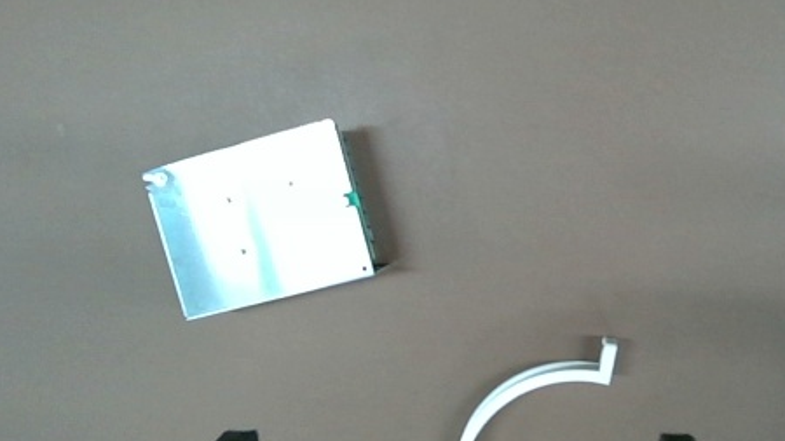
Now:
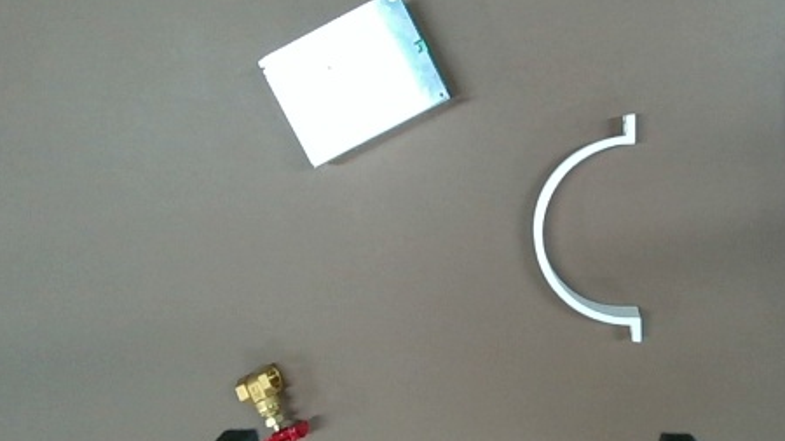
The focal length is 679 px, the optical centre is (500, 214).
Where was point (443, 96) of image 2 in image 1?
[368, 270]
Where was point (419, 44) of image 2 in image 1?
[350, 196]
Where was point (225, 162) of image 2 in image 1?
[95, 275]
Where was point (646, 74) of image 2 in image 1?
[646, 288]
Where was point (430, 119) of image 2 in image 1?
[350, 286]
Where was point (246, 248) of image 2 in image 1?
[99, 384]
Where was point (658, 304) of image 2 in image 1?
out of view
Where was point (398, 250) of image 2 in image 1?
[283, 433]
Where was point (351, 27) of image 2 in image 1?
[266, 154]
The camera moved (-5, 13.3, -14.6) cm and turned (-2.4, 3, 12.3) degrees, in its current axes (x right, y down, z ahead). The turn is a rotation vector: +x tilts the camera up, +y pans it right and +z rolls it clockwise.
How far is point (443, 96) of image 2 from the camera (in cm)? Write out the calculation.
In image 1: (368, 270)
Lens distortion: small
Without the rotation = (368, 270) rotated by (2.4, -3, -12.3) degrees = (344, 273)
Shift in y = 273 - 96 = 177 px
Pixels from centre = 273 - 214 = 59 px
Depth = (focal length · move down - pixels from centre · move ahead) / shift = (679 · 13.3 - 59 · (-14.6)) / 177 = (9030.7 - (-861.4)) / 177 = 9892.1 / 177 = 55.9 cm
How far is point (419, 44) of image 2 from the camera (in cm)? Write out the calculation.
In image 1: (350, 196)
Lens distortion: small
Without the rotation = (350, 196) rotated by (2.4, -3, -12.3) degrees = (309, 204)
Shift in y = 204 - 44 = 160 px
Pixels from centre = 204 - 214 = -10 px
Depth = (focal length · move down - pixels from centre · move ahead) / shift = (679 · 13.3 - (-10) · (-14.6)) / 160 = (9030.7 - 146) / 160 = 8884.7 / 160 = 55.5 cm
